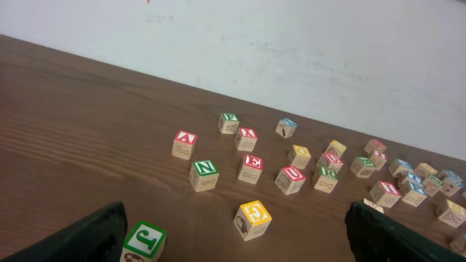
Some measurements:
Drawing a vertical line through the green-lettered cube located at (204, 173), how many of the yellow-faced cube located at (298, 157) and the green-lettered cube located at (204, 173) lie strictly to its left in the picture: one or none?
none
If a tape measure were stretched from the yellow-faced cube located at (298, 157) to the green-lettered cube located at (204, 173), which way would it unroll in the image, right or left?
left
